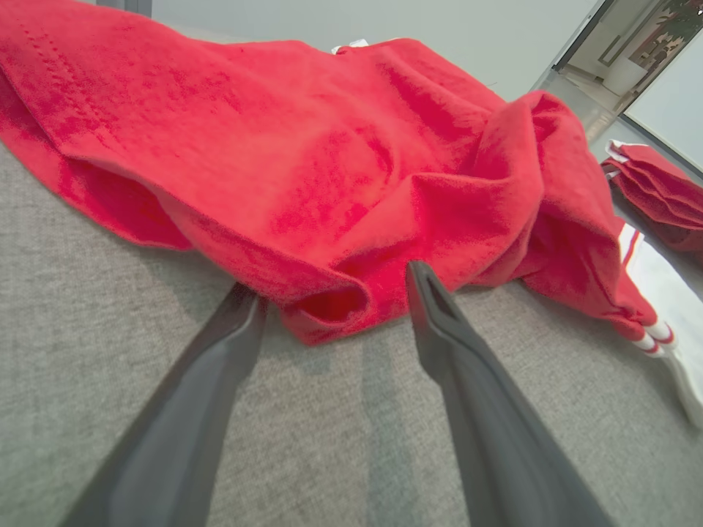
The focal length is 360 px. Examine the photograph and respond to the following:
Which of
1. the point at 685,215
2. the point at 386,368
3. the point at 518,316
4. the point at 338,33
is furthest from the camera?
the point at 338,33

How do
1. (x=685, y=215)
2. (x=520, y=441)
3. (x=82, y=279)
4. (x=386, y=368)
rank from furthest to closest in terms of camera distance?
(x=685, y=215)
(x=386, y=368)
(x=82, y=279)
(x=520, y=441)

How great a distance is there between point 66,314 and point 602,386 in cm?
20.0

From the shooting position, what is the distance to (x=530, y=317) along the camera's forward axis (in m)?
0.16

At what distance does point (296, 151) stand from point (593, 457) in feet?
0.51

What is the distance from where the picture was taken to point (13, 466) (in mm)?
63

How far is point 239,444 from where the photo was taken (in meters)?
0.08

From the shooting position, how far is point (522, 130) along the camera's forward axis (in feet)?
0.44

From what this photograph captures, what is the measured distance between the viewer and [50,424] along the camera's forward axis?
69 mm

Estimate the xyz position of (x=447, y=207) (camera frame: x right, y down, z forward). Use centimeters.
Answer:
(3.3, -2.0, 12.5)

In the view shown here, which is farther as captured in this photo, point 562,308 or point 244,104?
point 562,308

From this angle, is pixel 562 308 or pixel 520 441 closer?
pixel 520 441

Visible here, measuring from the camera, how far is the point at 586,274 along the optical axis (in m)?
0.15

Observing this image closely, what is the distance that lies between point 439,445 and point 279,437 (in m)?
0.05

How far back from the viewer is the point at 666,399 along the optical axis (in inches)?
7.11

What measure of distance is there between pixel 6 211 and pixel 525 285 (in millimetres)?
202

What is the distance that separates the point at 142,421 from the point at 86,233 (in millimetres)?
67

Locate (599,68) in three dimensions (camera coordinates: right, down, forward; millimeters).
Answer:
(2869, -2258, 4088)

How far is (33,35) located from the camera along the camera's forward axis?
0.311 ft

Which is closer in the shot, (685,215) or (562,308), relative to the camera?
(562,308)

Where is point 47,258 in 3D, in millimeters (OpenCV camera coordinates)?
(-81, -1, 88)

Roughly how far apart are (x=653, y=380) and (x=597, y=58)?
530.5 centimetres

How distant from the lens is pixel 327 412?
9.8cm
